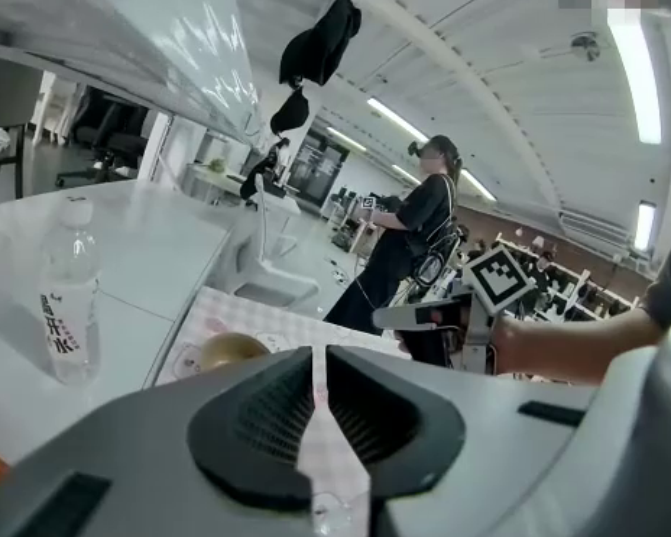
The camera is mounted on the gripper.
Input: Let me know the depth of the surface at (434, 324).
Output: ~25.5 centimetres
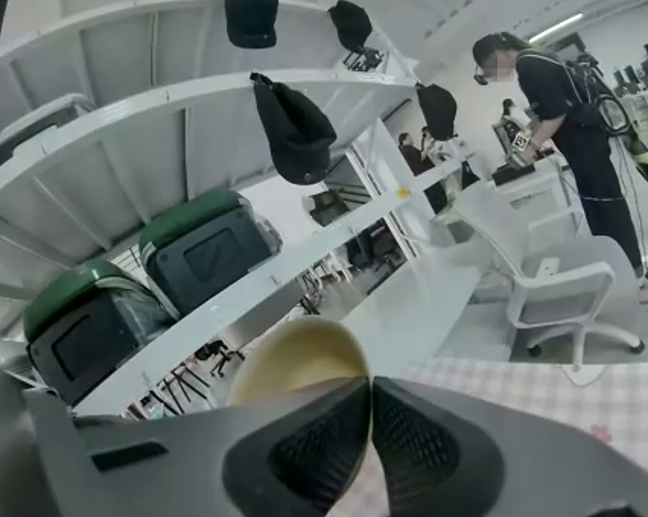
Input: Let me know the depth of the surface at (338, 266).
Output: ~370.0 centimetres
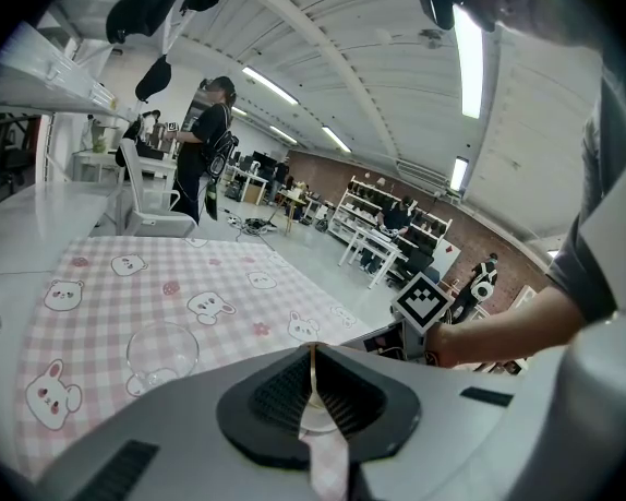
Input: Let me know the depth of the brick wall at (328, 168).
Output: ~526.5 centimetres
